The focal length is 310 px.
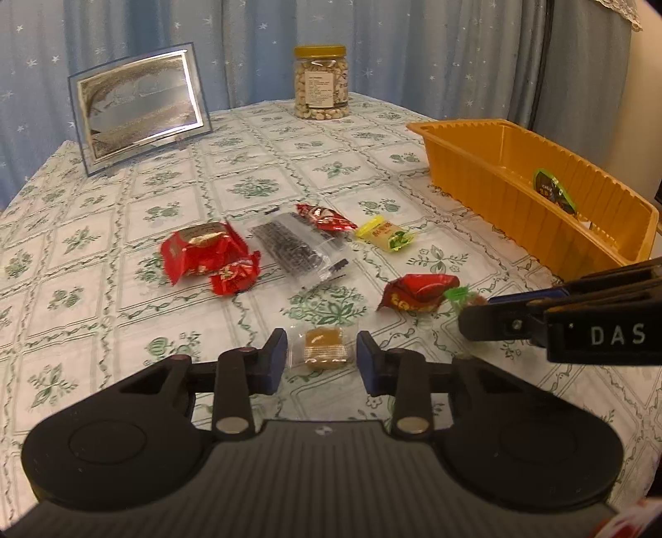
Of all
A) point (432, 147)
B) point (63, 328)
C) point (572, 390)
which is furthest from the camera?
point (432, 147)

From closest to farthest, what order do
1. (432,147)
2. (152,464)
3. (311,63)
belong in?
(152,464) → (432,147) → (311,63)

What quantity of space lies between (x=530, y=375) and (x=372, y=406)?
0.104 metres

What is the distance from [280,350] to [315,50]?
513mm

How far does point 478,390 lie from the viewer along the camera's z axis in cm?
7.0

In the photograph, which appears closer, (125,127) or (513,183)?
(513,183)

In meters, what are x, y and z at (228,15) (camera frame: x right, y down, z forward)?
(-0.216, -0.563, 0.514)

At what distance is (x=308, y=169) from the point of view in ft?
1.159

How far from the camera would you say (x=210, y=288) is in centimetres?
21.2

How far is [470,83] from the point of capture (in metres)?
1.000

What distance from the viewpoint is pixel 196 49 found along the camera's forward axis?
20.53 inches

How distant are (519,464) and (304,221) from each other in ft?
0.713

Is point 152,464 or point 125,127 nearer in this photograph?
point 152,464

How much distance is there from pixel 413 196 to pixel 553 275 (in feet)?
0.537

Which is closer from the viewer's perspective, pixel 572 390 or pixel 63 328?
pixel 572 390

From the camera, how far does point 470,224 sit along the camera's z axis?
273 mm

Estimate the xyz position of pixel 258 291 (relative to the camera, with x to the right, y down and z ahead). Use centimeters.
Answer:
(-4.5, 2.0, 21.0)

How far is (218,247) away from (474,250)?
208 mm

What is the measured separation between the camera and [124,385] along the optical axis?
70 mm

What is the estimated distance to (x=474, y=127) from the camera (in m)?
0.337

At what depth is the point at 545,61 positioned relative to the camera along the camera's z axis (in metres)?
0.819

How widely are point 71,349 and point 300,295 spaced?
17.7 centimetres

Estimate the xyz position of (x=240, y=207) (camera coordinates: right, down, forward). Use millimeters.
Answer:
(-81, -54, 293)
